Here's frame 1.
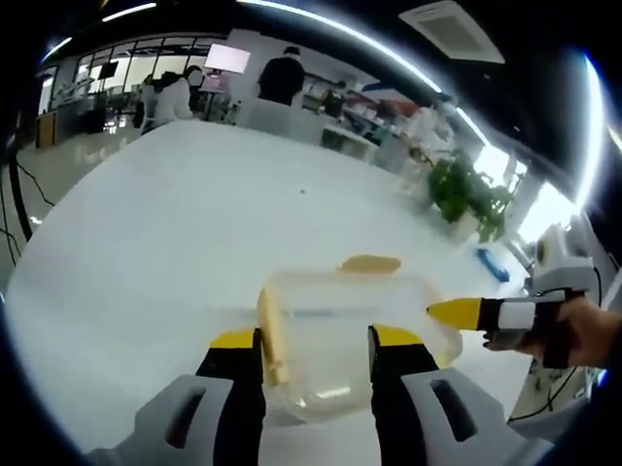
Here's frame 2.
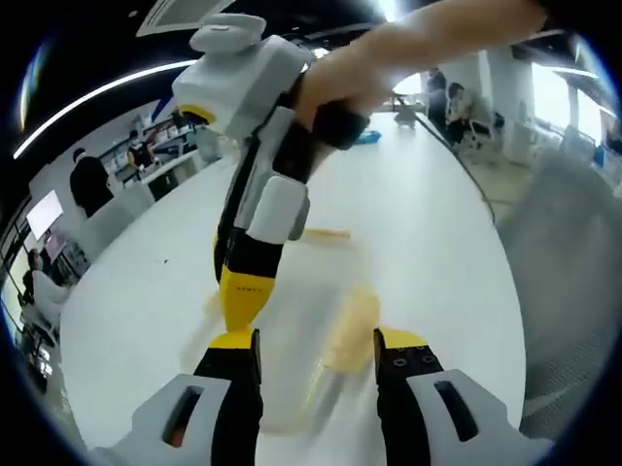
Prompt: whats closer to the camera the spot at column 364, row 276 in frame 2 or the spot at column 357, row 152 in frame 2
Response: Of the spot at column 364, row 276 in frame 2 and the spot at column 357, row 152 in frame 2, the camera is closer to the spot at column 364, row 276 in frame 2.

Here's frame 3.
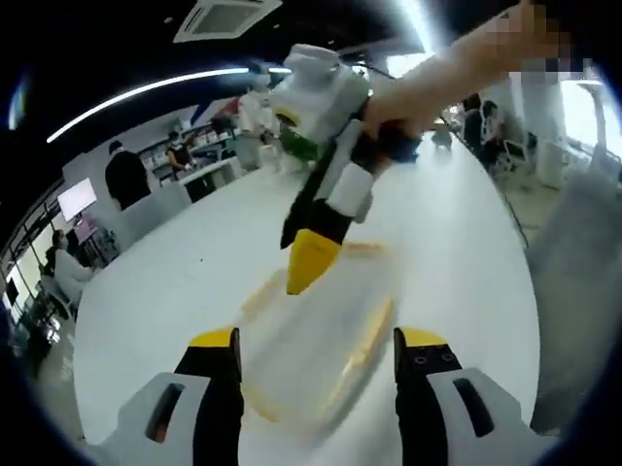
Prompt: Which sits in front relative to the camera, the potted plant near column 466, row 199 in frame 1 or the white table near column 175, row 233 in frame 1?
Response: Comparing the potted plant near column 466, row 199 in frame 1 and the white table near column 175, row 233 in frame 1, the smaller distance from the camera belongs to the white table.

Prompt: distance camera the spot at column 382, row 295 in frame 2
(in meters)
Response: Judging by eye, the spot at column 382, row 295 in frame 2 is 0.208 meters from the camera.

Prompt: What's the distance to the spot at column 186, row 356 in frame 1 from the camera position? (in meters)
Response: The spot at column 186, row 356 in frame 1 sits 0.119 meters from the camera.

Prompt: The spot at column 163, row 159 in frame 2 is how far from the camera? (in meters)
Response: The spot at column 163, row 159 in frame 2 sits 3.345 meters from the camera.

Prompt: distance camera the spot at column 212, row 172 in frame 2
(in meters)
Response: Seen from the camera, the spot at column 212, row 172 in frame 2 lies at a depth of 0.868 meters.

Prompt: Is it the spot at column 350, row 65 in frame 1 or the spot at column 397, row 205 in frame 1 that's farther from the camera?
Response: From the camera's viewpoint, the farther of the spot at column 350, row 65 in frame 1 and the spot at column 397, row 205 in frame 1 is the spot at column 350, row 65 in frame 1.

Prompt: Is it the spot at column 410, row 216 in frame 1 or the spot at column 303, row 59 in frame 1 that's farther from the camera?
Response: Between the spot at column 410, row 216 in frame 1 and the spot at column 303, row 59 in frame 1, the object deeper in the scene is the spot at column 303, row 59 in frame 1.

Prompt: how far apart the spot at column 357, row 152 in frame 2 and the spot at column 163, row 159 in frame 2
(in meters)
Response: The 3D distance between the spot at column 357, row 152 in frame 2 and the spot at column 163, row 159 in frame 2 comes to 4.614 meters.

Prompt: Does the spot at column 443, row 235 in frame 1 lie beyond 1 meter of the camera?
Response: No.

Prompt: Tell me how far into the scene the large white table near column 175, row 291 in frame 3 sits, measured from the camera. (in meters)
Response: The range from the camera to the large white table near column 175, row 291 in frame 3 is 0.318 meters.

